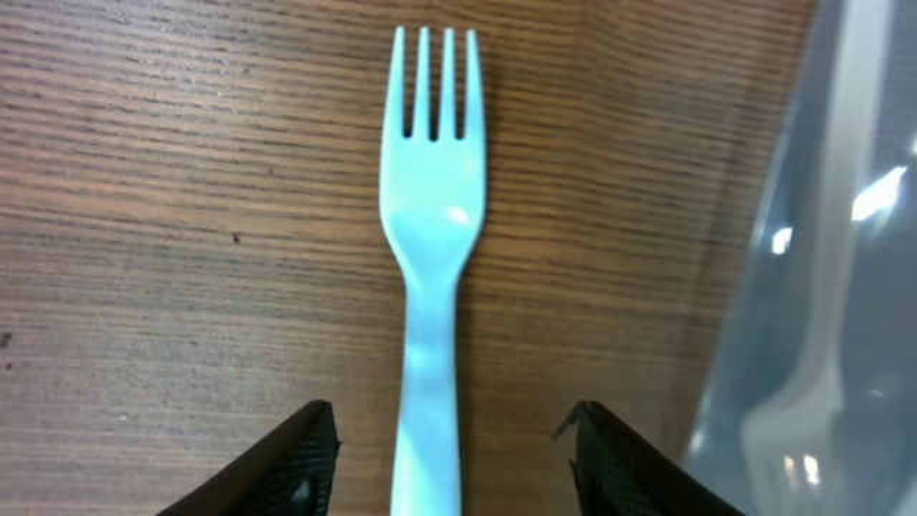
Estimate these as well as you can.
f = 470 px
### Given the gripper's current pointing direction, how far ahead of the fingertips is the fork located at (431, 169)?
about 3.9 cm

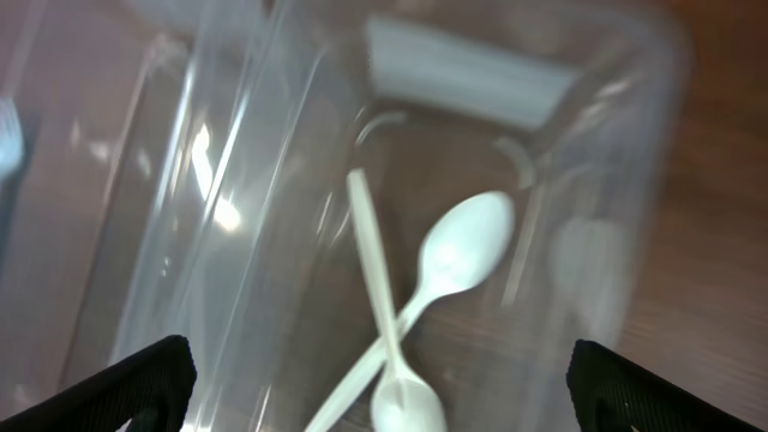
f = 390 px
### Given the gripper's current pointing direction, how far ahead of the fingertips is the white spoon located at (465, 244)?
about 10.5 cm

